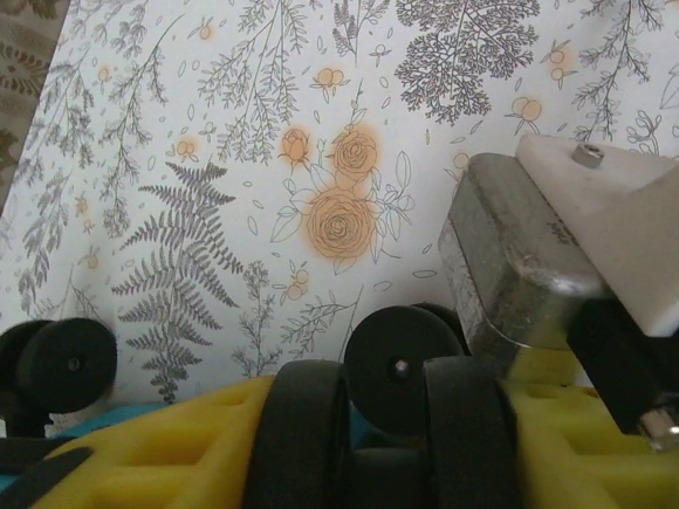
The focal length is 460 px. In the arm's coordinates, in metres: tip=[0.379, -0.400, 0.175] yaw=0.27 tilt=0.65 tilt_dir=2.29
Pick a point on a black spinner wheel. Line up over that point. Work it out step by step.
Black spinner wheel: pixel (398, 362)
Spot straight below the gripper: (387, 395)
Gap right in the image ≈ -0.029 m, after correcting for the viewing angle (in raw pixels, the point is right of the landing spot)
Gap up in the image ≈ -0.012 m, after correcting for the viewing angle (in raw pixels, the point is above the landing spot)
Image right, in the arm's axes = (cos(yaw), sin(yaw)) = (cos(0.27), sin(0.27)) = (0.964, 0.267)
Image up, in the arm's axes = (-sin(yaw), cos(yaw)) = (-0.267, 0.964)
Move = gap right · image right + gap up · image up = -0.029 · (0.964, 0.267) + (-0.012) · (-0.267, 0.964) = (-0.025, -0.019) m
Target = tip + move = (0.379, -0.400) + (-0.025, -0.019) = (0.354, -0.419) m
Length of the move = √((-0.025)² + (-0.019)²) = 0.031 m
Lined up already (within 0.02 m)? 0.031 ≥ 0.02, so no
